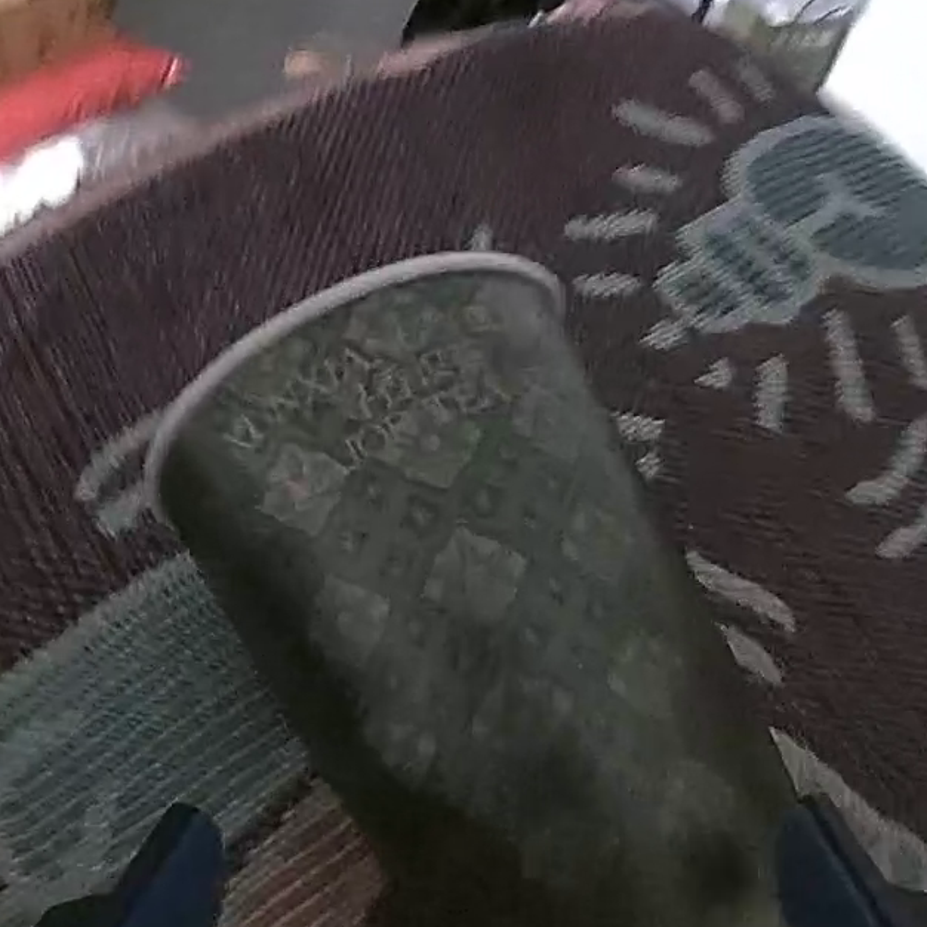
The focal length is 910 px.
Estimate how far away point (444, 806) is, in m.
0.128
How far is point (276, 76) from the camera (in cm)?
139.7
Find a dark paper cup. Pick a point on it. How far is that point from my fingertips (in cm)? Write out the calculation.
Where the fingertips would meet: pixel (503, 817), depth ≈ 12.9 cm
Dark paper cup: pixel (403, 496), depth ≈ 12.9 cm
Forward = object depth - fingertip depth = 12.9 - 12.9 = 0.0 cm
Right of the fingertips ≈ -1.4 cm
Down from the fingertips ≈ -4.6 cm
Straight-line distance = sqrt(forward^2 + right^2 + down^2) = sqrt(0.0^2 + (-1.4)^2 + (-4.6)^2) = 4.8 cm
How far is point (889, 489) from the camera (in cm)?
24.3
